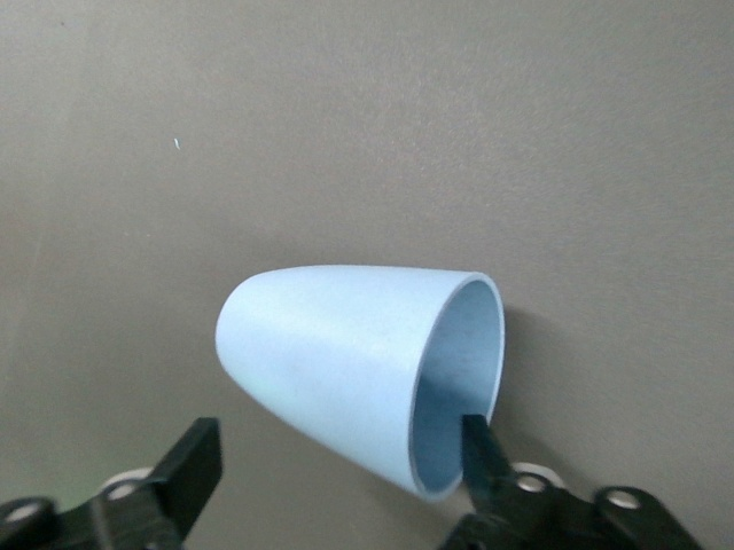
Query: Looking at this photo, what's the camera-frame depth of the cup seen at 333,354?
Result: 14.2cm.
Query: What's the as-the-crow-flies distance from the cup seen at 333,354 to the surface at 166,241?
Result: 20.3cm.
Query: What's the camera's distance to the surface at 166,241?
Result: 29.5cm.
